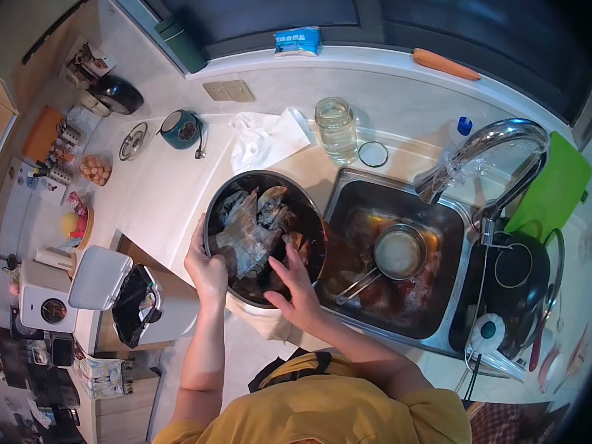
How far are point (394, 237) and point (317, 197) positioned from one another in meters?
0.36

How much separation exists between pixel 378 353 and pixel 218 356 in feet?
0.96

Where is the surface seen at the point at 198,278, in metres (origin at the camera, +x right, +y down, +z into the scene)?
(-0.138, 0.081, 0.298)

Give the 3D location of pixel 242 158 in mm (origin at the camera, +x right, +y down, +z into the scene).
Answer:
(-173, -206, 713)

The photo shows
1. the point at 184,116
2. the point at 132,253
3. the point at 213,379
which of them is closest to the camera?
the point at 213,379

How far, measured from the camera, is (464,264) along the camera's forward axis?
1.555 feet

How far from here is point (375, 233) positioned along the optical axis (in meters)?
0.75

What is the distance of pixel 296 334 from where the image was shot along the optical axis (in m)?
0.51

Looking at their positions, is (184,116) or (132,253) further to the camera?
(132,253)

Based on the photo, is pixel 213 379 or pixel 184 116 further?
pixel 184 116

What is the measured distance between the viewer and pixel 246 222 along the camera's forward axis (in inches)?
15.91

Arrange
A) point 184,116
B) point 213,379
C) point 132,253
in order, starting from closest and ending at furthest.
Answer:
1. point 213,379
2. point 184,116
3. point 132,253

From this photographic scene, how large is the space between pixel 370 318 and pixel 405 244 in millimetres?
293

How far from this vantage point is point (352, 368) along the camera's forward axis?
1.145 feet

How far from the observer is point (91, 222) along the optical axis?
0.96 metres

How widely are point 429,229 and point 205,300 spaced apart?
0.72 m

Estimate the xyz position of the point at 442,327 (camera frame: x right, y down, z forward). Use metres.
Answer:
(0.382, 0.263, 0.449)

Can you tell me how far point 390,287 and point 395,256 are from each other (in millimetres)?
117

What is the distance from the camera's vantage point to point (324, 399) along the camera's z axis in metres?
0.23

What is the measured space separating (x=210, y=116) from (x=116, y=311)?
1.07 metres

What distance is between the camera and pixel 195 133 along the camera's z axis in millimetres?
813

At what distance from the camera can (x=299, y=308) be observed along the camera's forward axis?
35.3 cm
